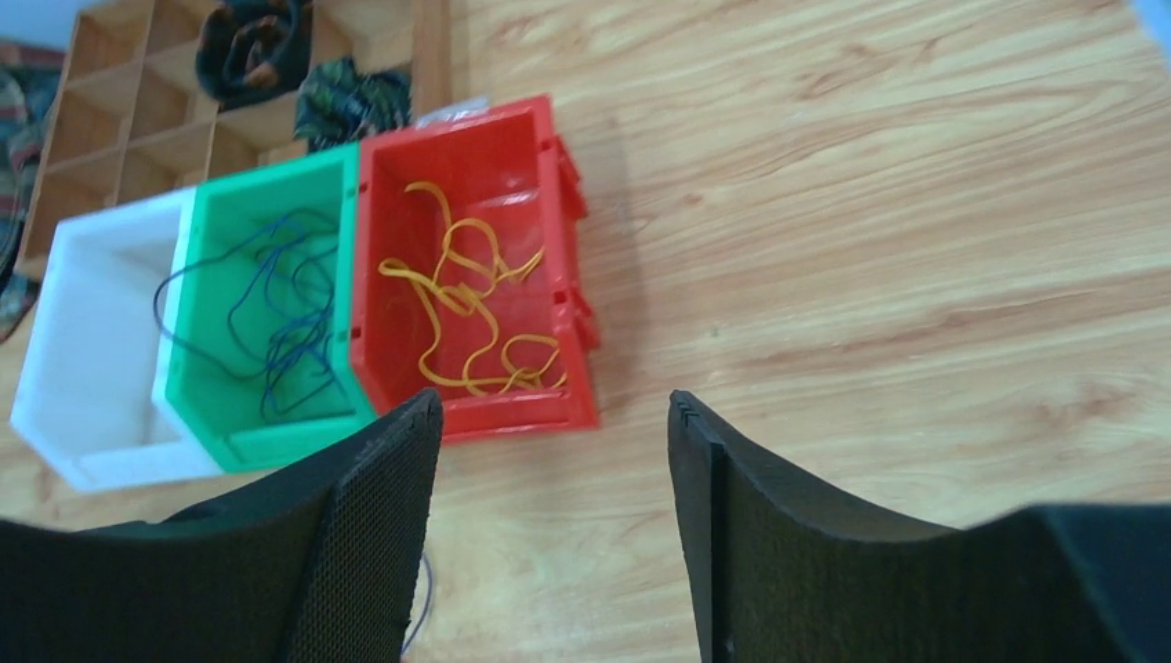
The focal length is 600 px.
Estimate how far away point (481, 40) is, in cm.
46.1
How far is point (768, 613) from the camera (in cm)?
7.0
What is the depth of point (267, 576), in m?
0.063
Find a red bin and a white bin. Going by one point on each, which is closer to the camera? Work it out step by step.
Red bin: pixel (493, 159), depth: about 36.7 cm
White bin: pixel (111, 441), depth: about 41.2 cm
Comparison: 36.7 < 41.2
Closer to the camera: red bin
